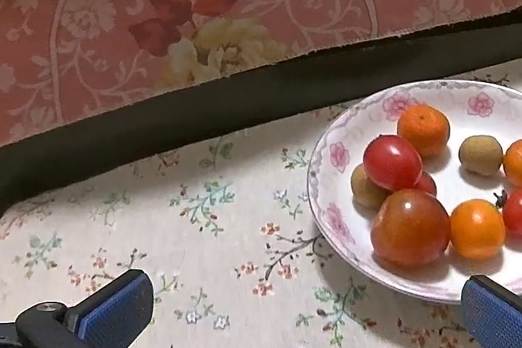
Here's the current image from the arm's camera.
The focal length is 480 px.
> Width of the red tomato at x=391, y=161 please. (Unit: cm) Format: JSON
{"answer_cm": 3.3}
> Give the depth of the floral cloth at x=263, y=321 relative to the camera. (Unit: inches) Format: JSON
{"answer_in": 10.1}
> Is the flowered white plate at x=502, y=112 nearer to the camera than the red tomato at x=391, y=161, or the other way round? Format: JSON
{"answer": "red tomato"}
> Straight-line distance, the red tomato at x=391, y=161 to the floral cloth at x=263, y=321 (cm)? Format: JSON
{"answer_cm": 11.3}
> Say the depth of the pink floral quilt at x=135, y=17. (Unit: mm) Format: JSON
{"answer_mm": 316}
